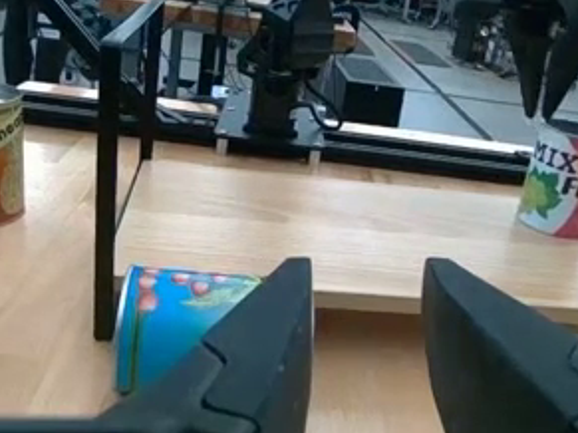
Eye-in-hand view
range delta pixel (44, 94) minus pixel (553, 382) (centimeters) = 73.1
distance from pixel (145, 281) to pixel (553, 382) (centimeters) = 29.5
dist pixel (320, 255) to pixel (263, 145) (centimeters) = 31.9
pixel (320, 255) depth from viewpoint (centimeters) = 44.0
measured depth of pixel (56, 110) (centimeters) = 74.8
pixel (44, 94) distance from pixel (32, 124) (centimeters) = 6.8
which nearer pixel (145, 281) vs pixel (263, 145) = pixel (145, 281)
